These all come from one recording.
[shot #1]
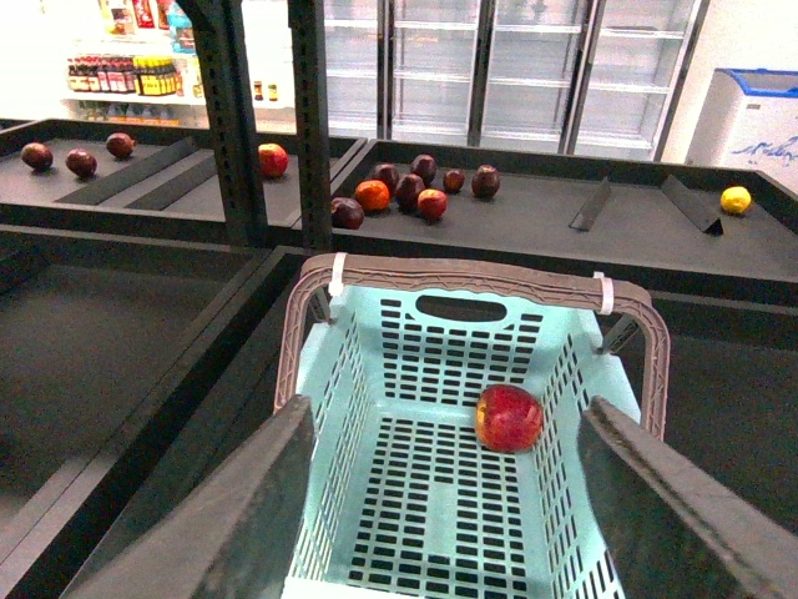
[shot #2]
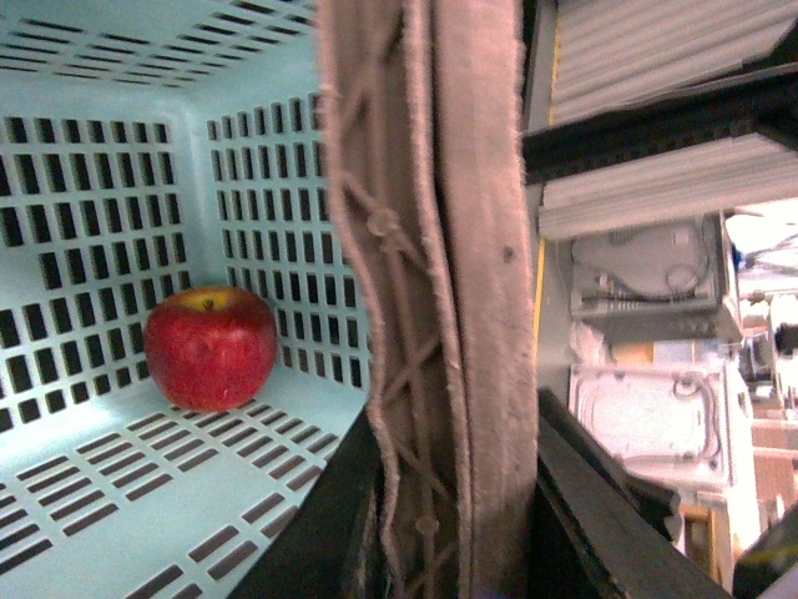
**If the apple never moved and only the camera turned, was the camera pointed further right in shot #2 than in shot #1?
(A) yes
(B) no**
A

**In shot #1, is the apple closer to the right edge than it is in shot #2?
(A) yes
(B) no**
A

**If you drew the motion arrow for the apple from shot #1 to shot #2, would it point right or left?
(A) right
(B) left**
B

